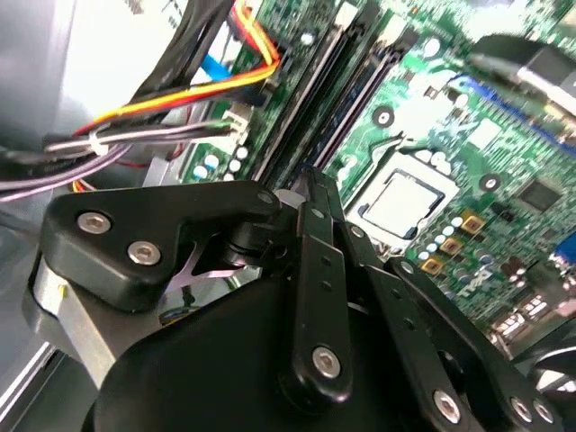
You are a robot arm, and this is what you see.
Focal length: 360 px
What is the depth value of the spot at pixel <399, 43>? [centimeters]
Answer:
15.2 cm
Say the depth of the spot at pixel <335, 333>. [centimeters]
Answer:
7.2 cm
Work out how far the spot at pixel <23, 34> is from the camera's viewpoint. [centimeters]
Answer:
19.1 cm
Tell me the distance from the viewpoint to the spot at pixel <159, 156>. [centimeters]
Answer:
21.3 cm
How far from the spot at pixel <358, 238> is the spot at pixel <159, 156>? [centimeters]
Answer:
13.9 cm
Report the depth value at the spot at pixel <82, 399>. [centimeters]
Answer:
22.1 cm
Is the spot at pixel <156, 232> more than 5 cm from where the picture was taken?
Answer:
yes
How far off is the spot at pixel <399, 43> from the spot at pixel <335, 333>? [centimeters]
Answer:
13.2 cm
